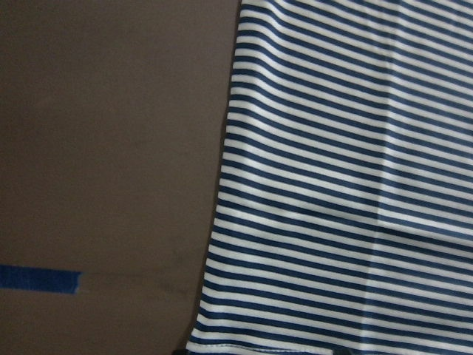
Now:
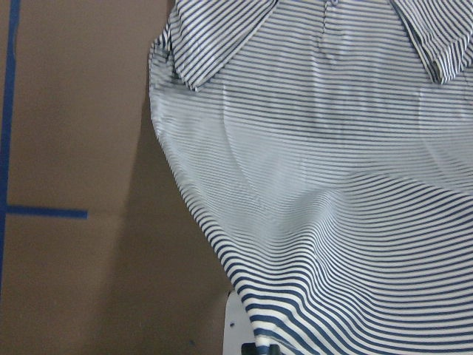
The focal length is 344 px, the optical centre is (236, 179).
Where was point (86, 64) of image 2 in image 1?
out of view
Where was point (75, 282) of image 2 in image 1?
out of view
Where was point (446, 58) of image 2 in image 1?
out of view
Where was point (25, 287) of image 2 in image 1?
out of view
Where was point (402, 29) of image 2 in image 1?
out of view
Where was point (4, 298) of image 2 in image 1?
out of view
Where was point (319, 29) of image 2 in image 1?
out of view
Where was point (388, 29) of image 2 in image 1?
out of view
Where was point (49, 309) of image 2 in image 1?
out of view
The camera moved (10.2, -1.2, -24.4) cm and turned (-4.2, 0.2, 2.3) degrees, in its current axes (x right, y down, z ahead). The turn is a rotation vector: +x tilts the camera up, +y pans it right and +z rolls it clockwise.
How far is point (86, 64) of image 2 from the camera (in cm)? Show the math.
Same point in image 1: out of view, so can't triangulate
Depth by eye: about 39.2 cm
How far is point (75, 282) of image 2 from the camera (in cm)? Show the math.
Same point in image 1: out of view, so can't triangulate
Depth by eye: about 40.4 cm
